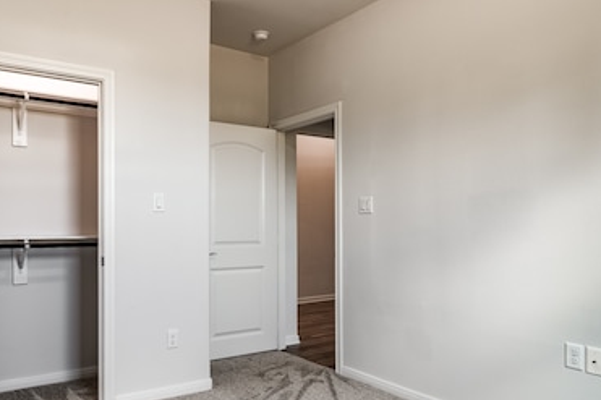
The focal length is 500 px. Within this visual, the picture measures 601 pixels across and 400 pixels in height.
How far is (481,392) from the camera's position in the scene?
113 inches

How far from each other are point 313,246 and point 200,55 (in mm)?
4042

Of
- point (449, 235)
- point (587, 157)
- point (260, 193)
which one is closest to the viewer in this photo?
point (587, 157)

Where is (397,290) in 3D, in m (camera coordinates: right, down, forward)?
(0.61, 0.58, 3.33)

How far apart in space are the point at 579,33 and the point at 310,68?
2.06 m

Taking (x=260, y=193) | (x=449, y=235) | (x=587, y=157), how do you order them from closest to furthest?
1. (x=587, y=157)
2. (x=449, y=235)
3. (x=260, y=193)

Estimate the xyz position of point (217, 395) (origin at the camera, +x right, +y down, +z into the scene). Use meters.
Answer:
(-0.53, 1.24, 3.18)

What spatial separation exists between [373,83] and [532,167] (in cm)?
128

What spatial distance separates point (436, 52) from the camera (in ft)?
10.3

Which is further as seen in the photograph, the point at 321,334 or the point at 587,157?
the point at 321,334

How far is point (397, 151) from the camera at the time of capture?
3351 millimetres

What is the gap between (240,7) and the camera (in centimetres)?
353

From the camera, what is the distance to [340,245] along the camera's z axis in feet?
12.3

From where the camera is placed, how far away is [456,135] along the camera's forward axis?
302cm

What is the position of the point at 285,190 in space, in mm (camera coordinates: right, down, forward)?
(-145, -90, 4514)

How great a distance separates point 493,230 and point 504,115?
61 cm

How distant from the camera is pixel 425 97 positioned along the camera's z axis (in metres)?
3.20

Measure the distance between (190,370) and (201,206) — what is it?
1.07m

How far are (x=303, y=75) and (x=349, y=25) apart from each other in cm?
61

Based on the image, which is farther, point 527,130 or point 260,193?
point 260,193

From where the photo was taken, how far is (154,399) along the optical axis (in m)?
3.04

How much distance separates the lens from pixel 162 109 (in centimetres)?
313
